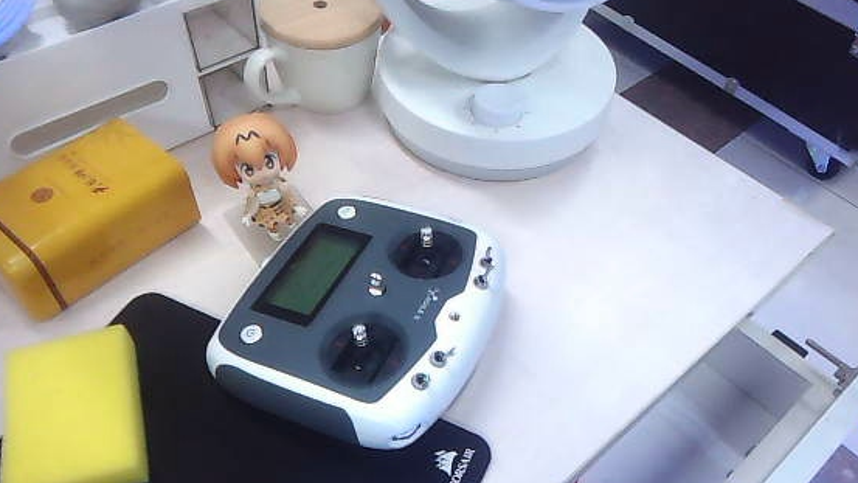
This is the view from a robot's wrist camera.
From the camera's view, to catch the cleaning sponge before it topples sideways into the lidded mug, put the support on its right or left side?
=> right
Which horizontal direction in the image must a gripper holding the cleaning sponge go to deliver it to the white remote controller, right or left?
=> right
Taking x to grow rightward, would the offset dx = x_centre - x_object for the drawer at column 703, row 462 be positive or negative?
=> negative
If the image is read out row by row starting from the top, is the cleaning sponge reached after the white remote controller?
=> yes
